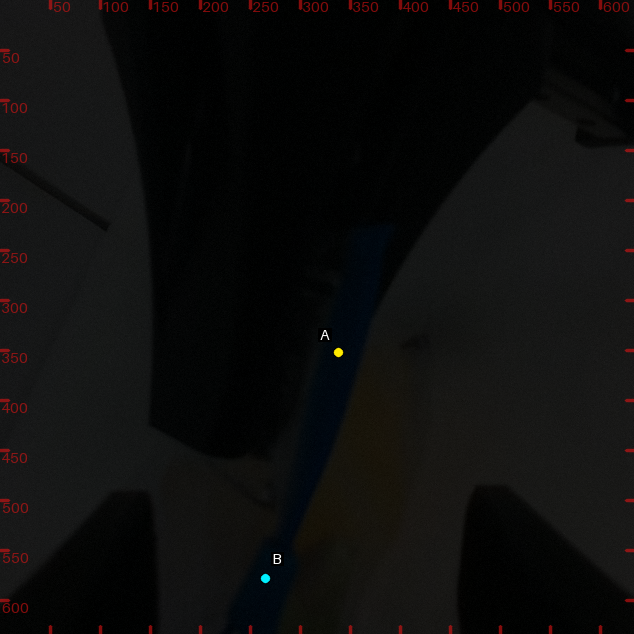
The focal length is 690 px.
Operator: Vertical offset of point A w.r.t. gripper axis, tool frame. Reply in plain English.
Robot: To line the gripper up with point A in its own frame, it must move 3.4 centimetres up.
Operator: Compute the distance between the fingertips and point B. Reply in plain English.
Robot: Straight-line range from the fingertips to point B: 1.1 centimetres.
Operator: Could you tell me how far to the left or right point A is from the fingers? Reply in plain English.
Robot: Measured left/right from the fingertips, point A sits 0.3 centimetres right.
